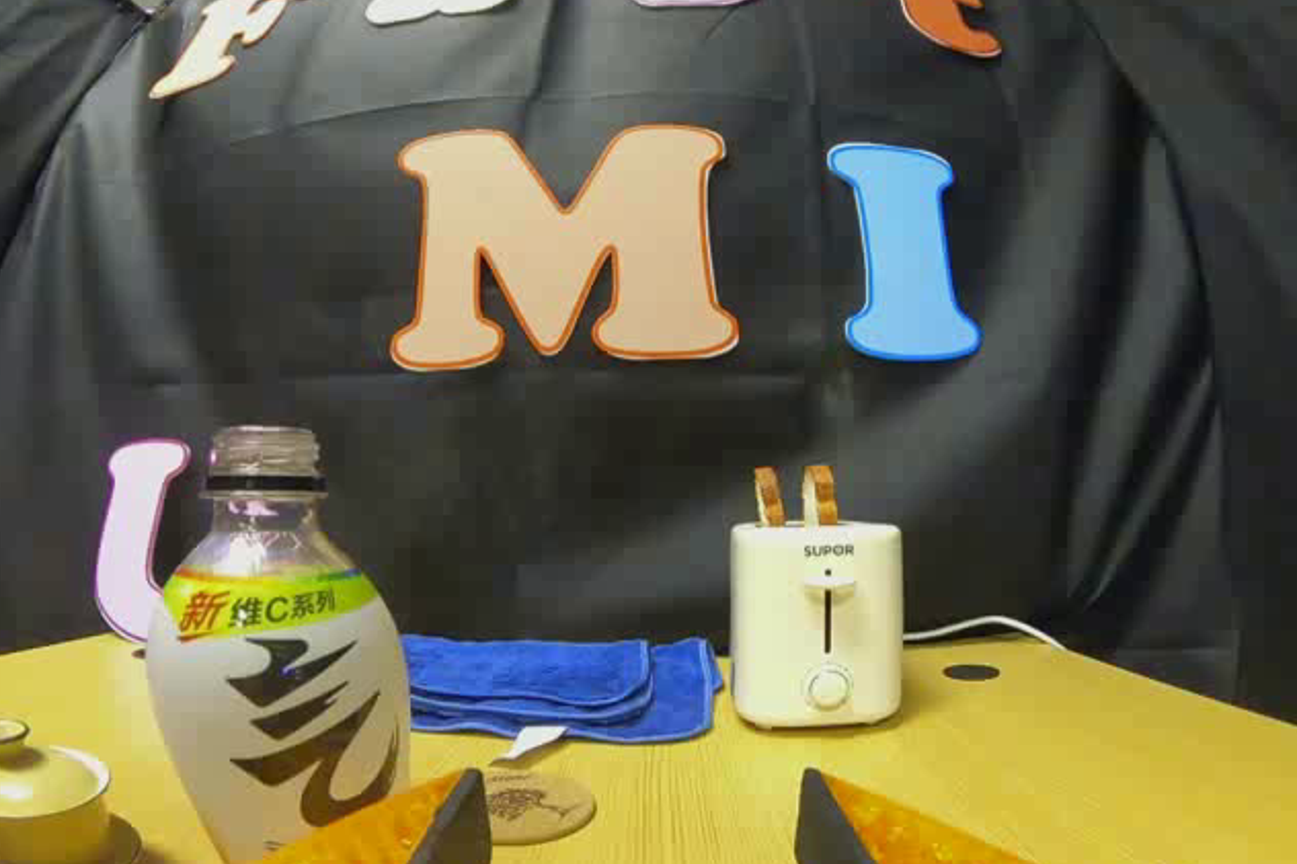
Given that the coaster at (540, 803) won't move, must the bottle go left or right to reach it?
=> right
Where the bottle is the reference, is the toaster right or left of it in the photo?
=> right
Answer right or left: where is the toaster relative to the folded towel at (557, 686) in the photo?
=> right
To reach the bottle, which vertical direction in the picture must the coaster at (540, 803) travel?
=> up
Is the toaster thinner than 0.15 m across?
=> yes
